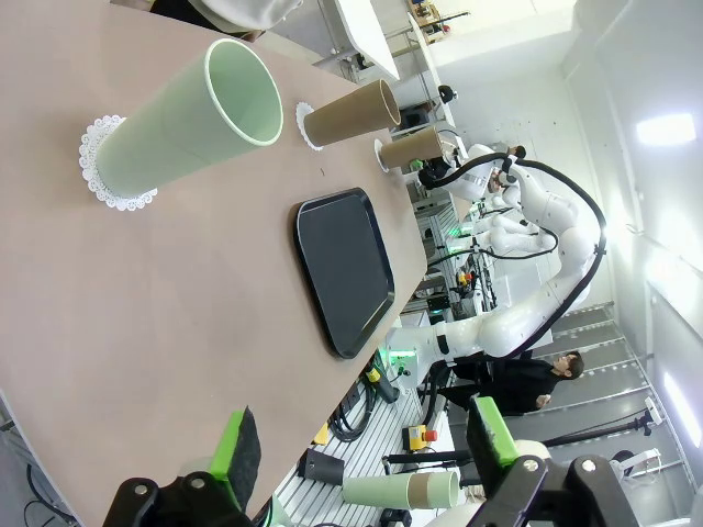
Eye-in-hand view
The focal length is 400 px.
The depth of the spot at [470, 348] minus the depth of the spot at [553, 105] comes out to -352.6 cm.
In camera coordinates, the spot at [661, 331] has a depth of 280.2 cm.
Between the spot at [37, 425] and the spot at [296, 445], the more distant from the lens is the spot at [296, 445].
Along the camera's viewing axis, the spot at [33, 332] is 22.0 cm out.
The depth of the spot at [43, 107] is 24.4 cm.
